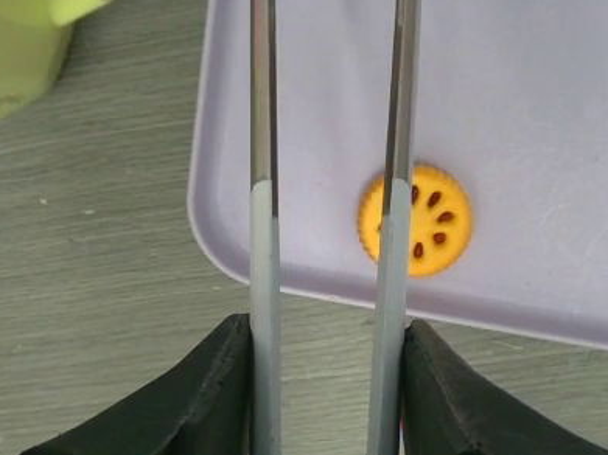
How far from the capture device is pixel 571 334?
0.27 m

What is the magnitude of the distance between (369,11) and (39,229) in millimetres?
172

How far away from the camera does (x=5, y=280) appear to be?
12.35 inches

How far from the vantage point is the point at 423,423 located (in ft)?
0.33

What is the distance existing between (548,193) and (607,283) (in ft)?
0.15

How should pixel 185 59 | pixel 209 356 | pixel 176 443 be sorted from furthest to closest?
pixel 185 59 → pixel 209 356 → pixel 176 443

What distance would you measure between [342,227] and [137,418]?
19.8 cm

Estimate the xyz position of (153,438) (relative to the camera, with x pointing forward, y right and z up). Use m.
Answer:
(0.081, -0.018, -0.025)

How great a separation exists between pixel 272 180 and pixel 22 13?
144 millimetres

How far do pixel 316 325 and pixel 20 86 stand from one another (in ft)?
0.49

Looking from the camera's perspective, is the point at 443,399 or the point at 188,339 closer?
the point at 443,399

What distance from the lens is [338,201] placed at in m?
0.28

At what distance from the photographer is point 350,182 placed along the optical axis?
0.28 m

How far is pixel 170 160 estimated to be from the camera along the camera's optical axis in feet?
0.96

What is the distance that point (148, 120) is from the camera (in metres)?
0.29

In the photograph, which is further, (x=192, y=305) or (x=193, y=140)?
(x=192, y=305)

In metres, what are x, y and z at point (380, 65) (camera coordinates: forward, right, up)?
(0.268, 0.031, 0.064)

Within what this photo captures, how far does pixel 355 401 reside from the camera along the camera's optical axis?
11.62 inches

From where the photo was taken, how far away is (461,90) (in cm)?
26.5

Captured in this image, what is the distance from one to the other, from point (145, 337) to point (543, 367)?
0.577 feet

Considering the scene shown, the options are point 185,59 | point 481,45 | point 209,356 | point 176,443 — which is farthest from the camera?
point 185,59

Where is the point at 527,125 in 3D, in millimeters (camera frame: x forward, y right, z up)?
(262, 89, 40)

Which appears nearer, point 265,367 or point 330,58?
point 265,367
